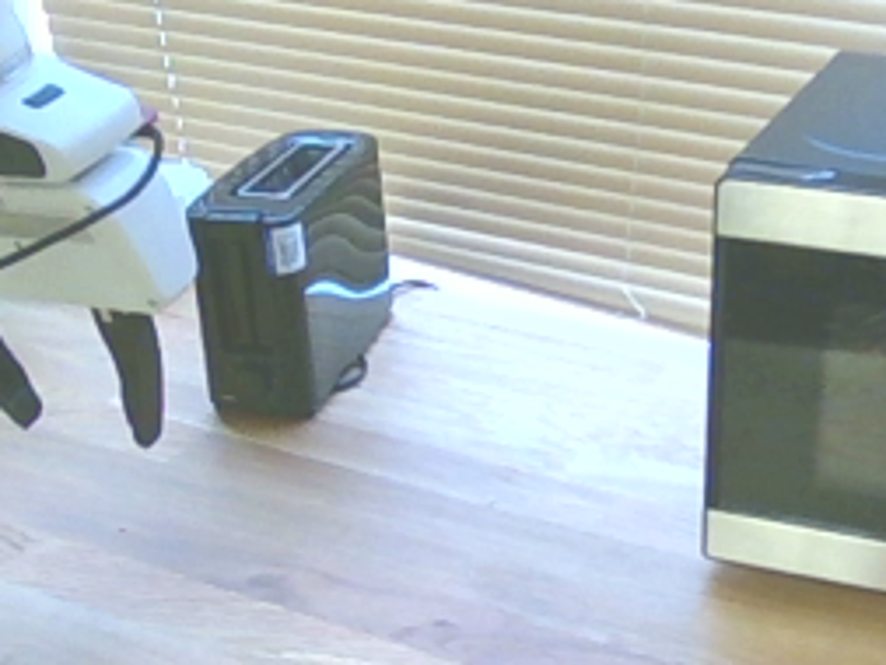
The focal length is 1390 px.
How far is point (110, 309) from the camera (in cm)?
70.5
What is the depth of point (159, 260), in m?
0.68
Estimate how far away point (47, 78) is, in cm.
66.2
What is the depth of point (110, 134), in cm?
64.9
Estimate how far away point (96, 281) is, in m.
0.69
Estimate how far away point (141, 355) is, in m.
0.73
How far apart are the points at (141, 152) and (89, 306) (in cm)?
8.8
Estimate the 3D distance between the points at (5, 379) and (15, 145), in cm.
19.0
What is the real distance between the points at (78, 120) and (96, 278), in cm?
8.0
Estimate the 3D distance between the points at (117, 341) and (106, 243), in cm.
6.9
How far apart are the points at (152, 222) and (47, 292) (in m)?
0.08
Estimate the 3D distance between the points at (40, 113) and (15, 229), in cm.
7.3
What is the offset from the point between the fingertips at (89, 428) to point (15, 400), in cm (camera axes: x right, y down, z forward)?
-4.1, -1.6, -0.2
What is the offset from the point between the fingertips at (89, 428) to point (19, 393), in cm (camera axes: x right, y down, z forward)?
-3.9, -2.0, 0.0
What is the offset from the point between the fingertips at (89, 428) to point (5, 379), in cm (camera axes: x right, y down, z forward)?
-4.2, -2.7, -1.2
